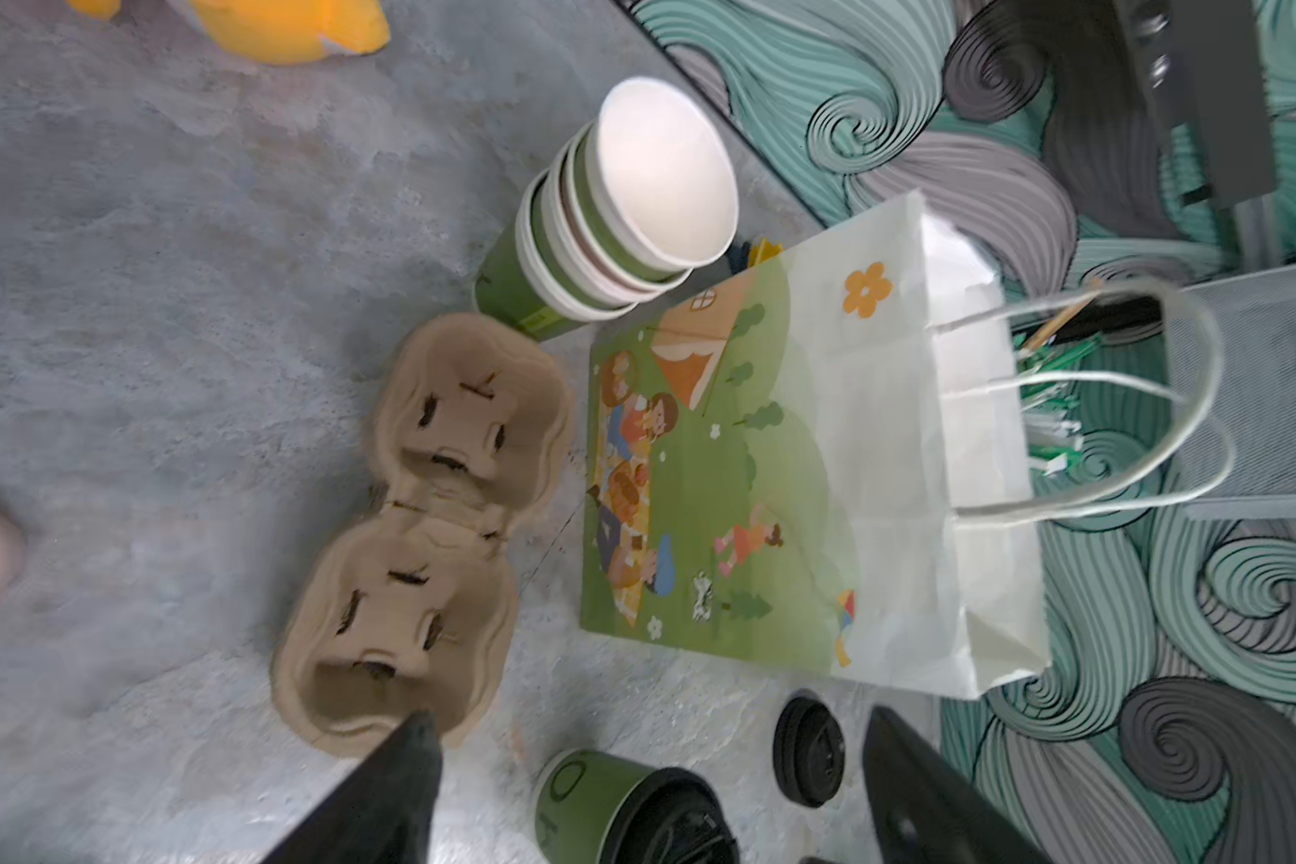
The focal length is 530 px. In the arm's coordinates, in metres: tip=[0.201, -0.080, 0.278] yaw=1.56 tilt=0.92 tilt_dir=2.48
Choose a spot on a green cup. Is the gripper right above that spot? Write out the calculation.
Green cup: pixel (630, 826)
Going straight down, the gripper lands at: (353, 614)
Gap right in the picture ≈ 0.128 m
Gap up in the picture ≈ -0.104 m
Picture right, in the arm's axes = (cos(yaw), sin(yaw)) = (cos(1.56), sin(1.56)) = (0.011, 1.000)
Picture up, in the arm's axes = (-sin(yaw), cos(yaw)) = (-1.000, 0.011)
Move = gap right × picture right + gap up × picture up = 0.128 × (0.011, 1.000) + (-0.104) × (-1.000, 0.011) = (0.105, 0.127) m
Target = tip + move = (0.201, -0.080) + (0.105, 0.127) = (0.306, 0.047) m
Length of the move = √(0.105² + 0.127²) = 0.165 m
Lined up (within 0.02 m)? 0.165 ≥ 0.02, so no
